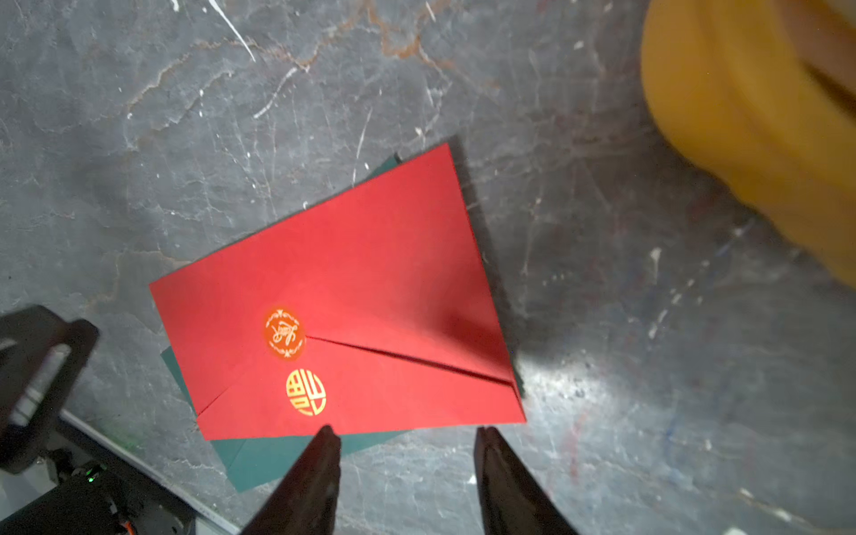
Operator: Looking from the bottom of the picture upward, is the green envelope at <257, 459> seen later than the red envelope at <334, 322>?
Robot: No.
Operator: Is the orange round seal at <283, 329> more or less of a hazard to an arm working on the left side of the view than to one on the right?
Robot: More.
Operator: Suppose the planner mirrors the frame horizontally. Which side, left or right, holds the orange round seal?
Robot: Right.
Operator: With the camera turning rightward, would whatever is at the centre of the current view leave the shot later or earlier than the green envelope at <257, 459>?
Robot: Later.
